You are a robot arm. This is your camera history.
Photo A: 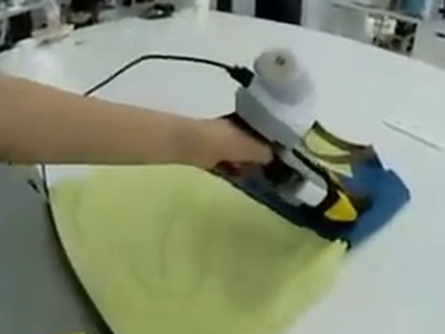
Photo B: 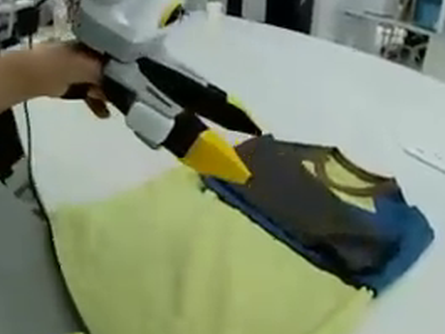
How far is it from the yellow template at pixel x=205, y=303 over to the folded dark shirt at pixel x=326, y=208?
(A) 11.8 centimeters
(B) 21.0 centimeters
B
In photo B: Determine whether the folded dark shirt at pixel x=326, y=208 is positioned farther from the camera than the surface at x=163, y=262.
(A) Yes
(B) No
A
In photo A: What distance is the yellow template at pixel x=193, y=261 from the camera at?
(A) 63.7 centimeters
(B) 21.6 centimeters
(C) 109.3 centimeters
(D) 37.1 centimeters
D
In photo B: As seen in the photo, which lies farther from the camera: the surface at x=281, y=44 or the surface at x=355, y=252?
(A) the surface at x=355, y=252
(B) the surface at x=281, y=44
B
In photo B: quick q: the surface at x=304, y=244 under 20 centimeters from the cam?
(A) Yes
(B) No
B
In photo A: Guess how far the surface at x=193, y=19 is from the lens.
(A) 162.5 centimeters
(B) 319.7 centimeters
A
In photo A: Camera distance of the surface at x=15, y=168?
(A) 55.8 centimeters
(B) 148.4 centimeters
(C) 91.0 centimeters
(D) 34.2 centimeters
A
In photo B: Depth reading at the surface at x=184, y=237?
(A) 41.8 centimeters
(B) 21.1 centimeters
A
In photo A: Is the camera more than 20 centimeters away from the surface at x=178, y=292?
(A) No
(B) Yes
B
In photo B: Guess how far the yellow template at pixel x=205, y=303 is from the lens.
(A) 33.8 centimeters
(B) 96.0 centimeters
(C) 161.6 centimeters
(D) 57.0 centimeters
A
